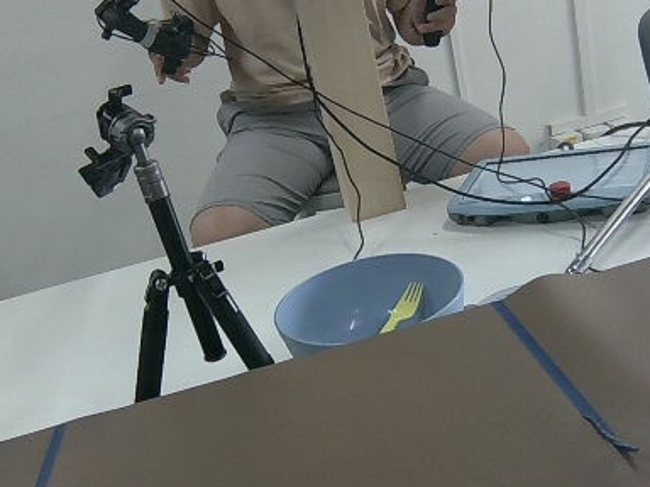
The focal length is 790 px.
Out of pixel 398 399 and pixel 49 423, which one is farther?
pixel 49 423

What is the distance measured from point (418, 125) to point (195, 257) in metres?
0.876

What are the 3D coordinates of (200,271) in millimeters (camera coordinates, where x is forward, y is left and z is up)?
(725, 113, -26)

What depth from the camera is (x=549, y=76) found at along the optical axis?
2627 millimetres

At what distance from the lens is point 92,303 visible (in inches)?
48.45

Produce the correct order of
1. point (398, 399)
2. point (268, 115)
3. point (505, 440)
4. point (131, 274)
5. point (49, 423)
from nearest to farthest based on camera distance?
point (505, 440)
point (398, 399)
point (49, 423)
point (131, 274)
point (268, 115)

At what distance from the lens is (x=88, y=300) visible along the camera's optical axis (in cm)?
125.0

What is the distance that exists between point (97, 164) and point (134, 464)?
0.274m

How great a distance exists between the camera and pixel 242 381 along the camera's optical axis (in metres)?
0.679

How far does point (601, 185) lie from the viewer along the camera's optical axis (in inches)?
42.94

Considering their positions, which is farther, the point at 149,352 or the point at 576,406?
the point at 149,352

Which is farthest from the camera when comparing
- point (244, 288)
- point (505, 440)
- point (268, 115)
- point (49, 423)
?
point (268, 115)

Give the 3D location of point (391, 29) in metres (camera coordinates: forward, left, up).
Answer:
(1.655, -0.140, 0.443)

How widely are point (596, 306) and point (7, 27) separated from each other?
2.116 m

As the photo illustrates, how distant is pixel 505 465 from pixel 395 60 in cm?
131.5

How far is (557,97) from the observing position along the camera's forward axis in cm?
265.7

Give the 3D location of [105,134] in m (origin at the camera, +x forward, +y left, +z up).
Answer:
(0.697, 0.189, 0.094)

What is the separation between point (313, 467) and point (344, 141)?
770 millimetres

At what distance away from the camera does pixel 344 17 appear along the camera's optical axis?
1.190 meters

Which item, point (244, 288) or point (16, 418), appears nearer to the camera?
point (16, 418)

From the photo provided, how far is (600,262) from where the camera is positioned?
0.944 metres

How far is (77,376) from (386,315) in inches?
16.47

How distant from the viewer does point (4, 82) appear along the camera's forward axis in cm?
235.6
